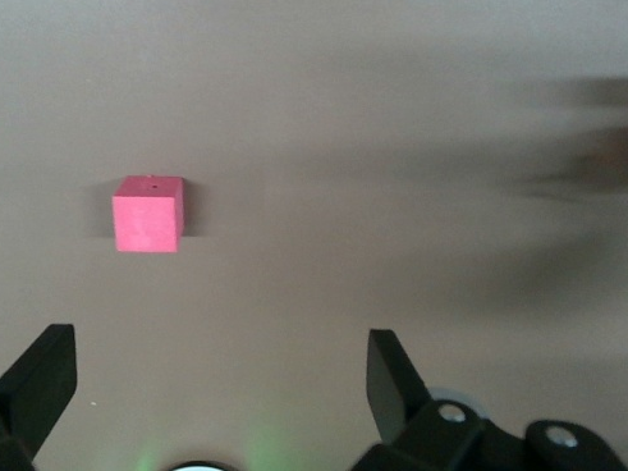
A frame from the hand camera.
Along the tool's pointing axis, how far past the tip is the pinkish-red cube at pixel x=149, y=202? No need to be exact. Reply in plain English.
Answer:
The approach depth from the fingertips to the pinkish-red cube at pixel x=149, y=202 is about 31 cm.
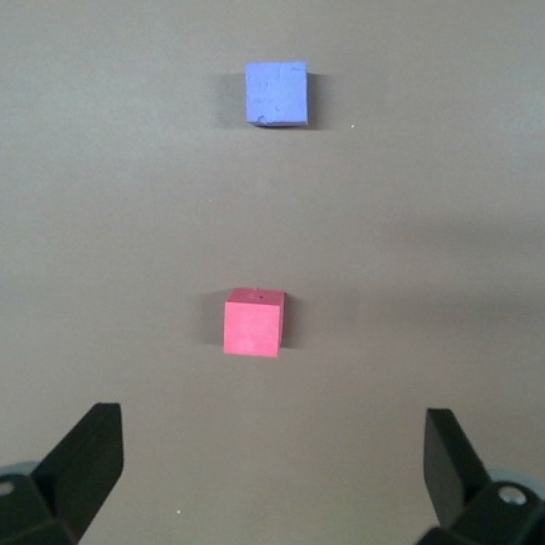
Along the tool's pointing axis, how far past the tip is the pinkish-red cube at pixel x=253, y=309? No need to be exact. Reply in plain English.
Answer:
The approach depth from the fingertips to the pinkish-red cube at pixel x=253, y=309 is about 39 cm.
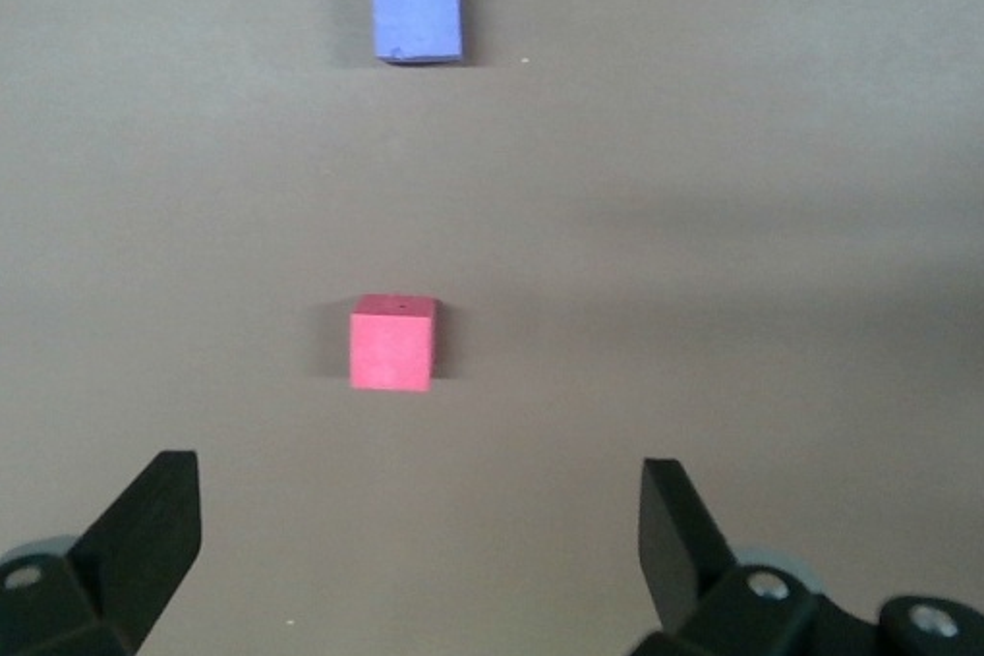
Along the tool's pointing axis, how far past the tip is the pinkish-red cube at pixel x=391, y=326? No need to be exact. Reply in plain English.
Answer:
The approach depth from the fingertips to the pinkish-red cube at pixel x=391, y=326 is about 40 cm.
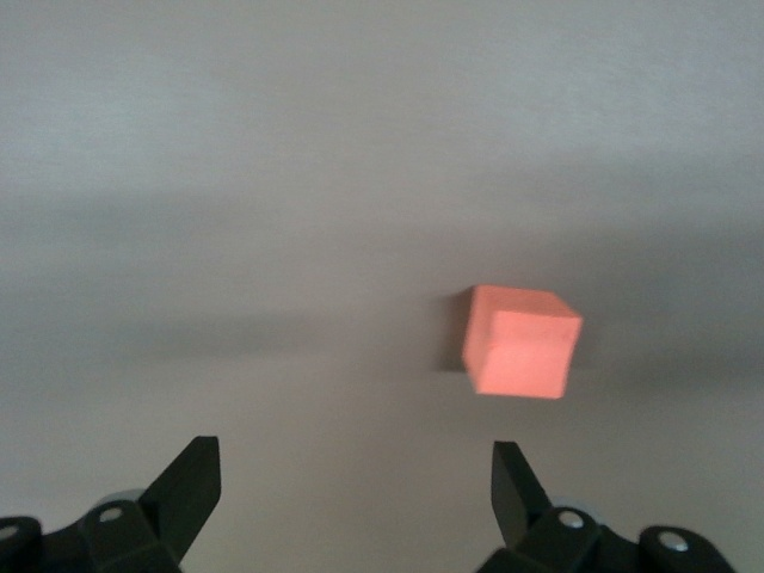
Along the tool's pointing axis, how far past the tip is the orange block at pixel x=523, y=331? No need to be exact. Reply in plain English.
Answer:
The approach depth from the fingertips to the orange block at pixel x=523, y=331 is about 15 cm.
